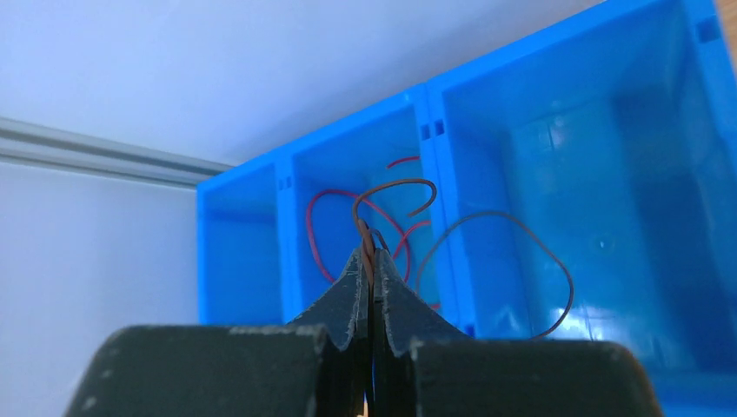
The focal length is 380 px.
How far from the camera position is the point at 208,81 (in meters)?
0.322

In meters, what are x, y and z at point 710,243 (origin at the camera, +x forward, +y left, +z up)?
(0.245, -0.221, -0.021)

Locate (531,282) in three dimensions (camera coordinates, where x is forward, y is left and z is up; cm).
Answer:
(31.1, -13.0, -5.9)

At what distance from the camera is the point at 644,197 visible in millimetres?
269

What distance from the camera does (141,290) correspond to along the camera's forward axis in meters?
0.399

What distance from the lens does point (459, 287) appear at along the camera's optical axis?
236 mm

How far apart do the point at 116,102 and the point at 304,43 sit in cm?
18.2

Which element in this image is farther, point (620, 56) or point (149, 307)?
point (149, 307)

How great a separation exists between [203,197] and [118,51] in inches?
7.35

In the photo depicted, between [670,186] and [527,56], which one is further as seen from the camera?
[670,186]

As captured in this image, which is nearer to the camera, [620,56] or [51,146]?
[620,56]

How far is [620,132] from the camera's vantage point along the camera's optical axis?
27.9 centimetres

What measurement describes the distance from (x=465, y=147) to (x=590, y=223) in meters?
0.117

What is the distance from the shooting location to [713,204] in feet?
0.715

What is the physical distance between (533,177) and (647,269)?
106 mm

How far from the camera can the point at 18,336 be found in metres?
0.319

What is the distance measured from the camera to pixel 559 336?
0.971 feet

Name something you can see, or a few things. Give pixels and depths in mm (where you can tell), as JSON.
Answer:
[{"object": "blue bin", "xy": [608, 104], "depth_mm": 282}, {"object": "red cable", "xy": [310, 230]}]
